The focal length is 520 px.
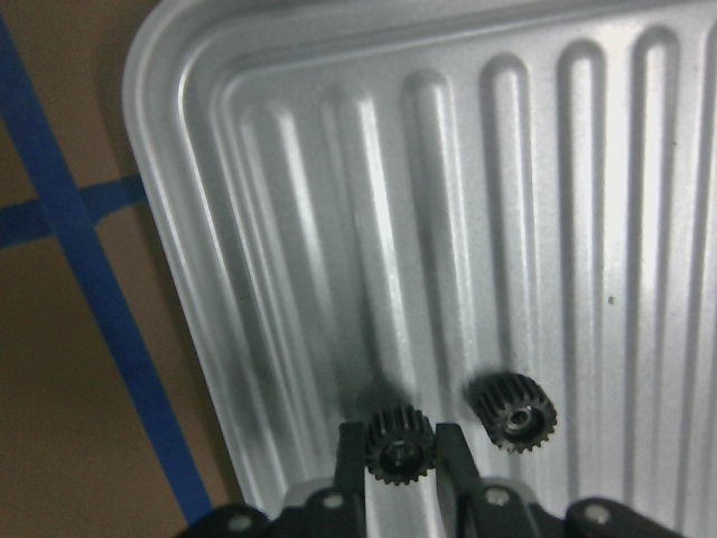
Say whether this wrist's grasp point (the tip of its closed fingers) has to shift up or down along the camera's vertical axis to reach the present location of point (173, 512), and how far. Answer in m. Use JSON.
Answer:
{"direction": "down", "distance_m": 0.020}

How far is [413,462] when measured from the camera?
0.145 m

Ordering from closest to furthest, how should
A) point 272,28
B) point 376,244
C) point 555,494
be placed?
point 272,28, point 376,244, point 555,494

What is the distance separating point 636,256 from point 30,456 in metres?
0.188

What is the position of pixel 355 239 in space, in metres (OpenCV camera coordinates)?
(-0.001, -0.008, 0.141)

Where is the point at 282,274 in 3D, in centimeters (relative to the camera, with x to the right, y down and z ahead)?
(-2.1, 0.1, 14.2)

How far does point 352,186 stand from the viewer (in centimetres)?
13.6

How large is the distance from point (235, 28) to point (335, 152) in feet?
0.119

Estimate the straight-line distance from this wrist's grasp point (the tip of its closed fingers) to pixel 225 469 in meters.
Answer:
0.054

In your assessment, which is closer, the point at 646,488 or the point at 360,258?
the point at 360,258

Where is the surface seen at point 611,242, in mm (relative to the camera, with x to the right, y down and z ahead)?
(72, -8, 149)

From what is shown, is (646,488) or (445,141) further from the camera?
(646,488)

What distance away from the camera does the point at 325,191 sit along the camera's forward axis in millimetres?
135

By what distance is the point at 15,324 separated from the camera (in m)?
0.139

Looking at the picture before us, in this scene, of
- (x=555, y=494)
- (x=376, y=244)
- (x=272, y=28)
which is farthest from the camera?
(x=555, y=494)

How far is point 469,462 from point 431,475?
10mm

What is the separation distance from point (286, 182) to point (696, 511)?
7.45 inches

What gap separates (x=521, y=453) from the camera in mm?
156

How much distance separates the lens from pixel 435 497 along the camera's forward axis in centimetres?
11.4

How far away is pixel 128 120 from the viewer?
0.114 metres

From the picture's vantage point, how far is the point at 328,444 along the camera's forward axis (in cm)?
16.2

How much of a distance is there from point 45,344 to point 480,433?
0.430 ft

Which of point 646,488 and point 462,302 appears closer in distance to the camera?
point 462,302

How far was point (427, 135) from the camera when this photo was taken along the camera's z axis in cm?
13.3

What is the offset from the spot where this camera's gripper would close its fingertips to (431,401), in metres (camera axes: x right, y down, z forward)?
(0.010, -0.017, 0.001)

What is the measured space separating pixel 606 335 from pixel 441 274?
5.7 cm

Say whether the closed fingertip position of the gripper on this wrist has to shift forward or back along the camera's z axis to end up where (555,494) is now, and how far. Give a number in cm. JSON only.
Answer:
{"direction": "forward", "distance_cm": 1.9}
